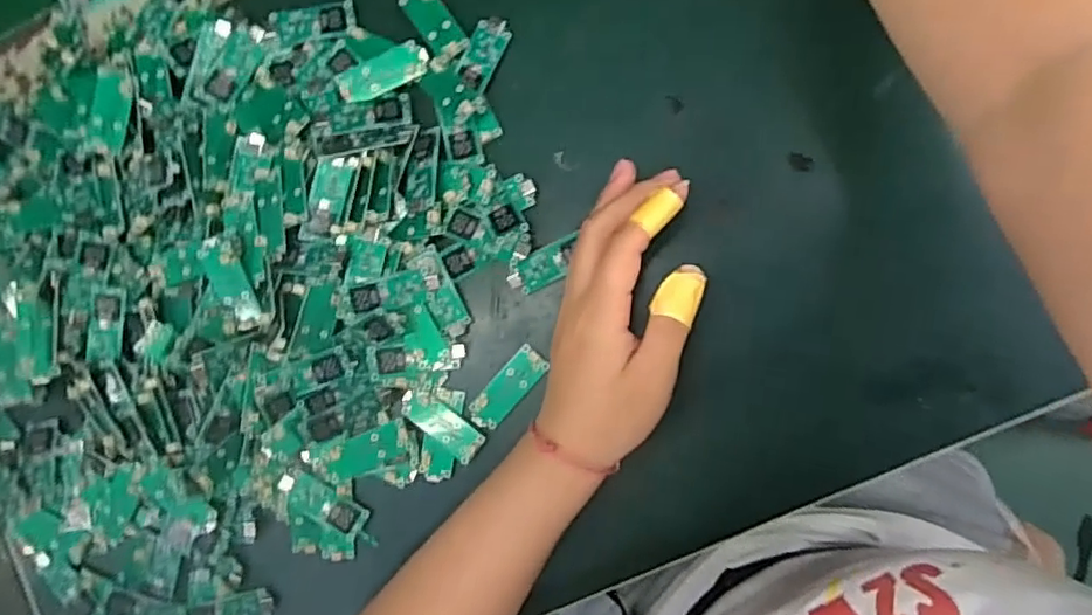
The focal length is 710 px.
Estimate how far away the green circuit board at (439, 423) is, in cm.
38.9
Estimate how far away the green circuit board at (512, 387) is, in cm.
39.1
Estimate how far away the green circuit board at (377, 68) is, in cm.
39.7
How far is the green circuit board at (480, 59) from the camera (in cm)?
39.5
